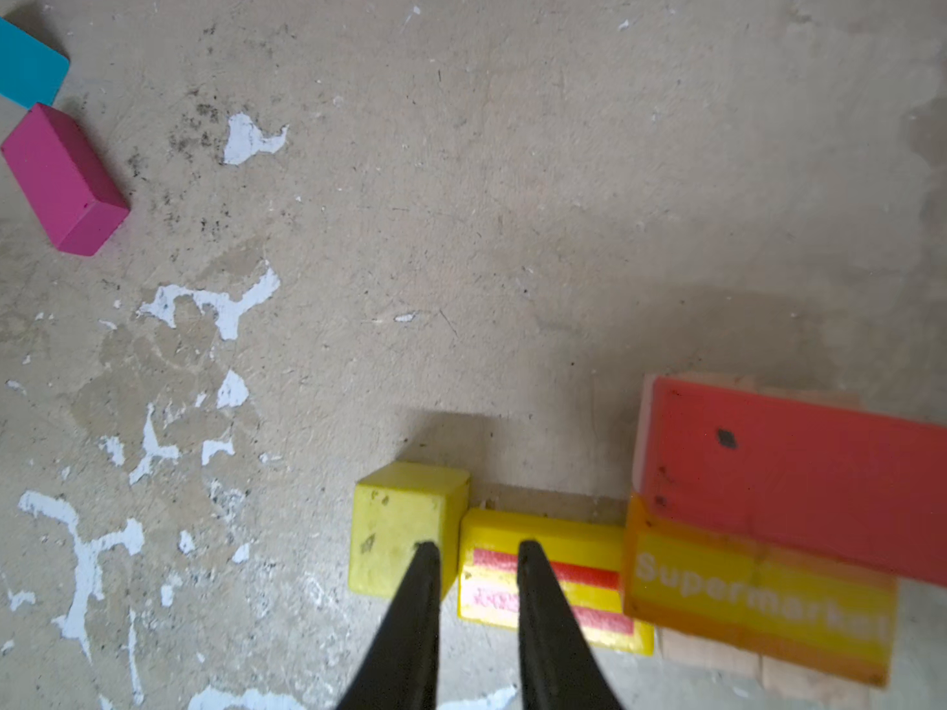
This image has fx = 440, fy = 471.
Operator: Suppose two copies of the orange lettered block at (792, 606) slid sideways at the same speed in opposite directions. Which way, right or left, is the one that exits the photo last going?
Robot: Left.
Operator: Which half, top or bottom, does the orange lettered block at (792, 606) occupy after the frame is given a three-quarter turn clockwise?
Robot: Top.
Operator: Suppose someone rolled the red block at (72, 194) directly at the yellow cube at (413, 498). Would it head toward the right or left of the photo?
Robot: Right.
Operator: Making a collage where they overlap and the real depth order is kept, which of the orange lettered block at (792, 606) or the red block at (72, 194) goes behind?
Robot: The red block.
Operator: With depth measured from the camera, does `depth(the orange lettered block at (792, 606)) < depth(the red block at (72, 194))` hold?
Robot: Yes.
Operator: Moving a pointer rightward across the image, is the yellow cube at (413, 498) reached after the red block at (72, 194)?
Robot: Yes.
